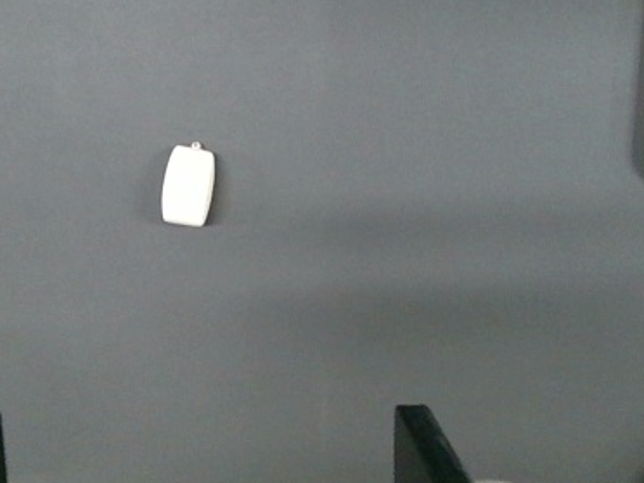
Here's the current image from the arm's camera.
pixel x=624, y=407 depth (cm) = 64
pixel x=212, y=87 or pixel x=516, y=386 in front = pixel x=212, y=87
distance from camera to pixel x=108, y=51 (cm) = 52
point-to-point distance pixel x=212, y=87–pixel x=624, y=407 (cm) = 46
real distance pixel x=395, y=173 to pixel x=489, y=405 (cm) = 23
pixel x=489, y=405 depth (cm) = 63
lens-to-pixel x=395, y=173 distance (cm) = 57
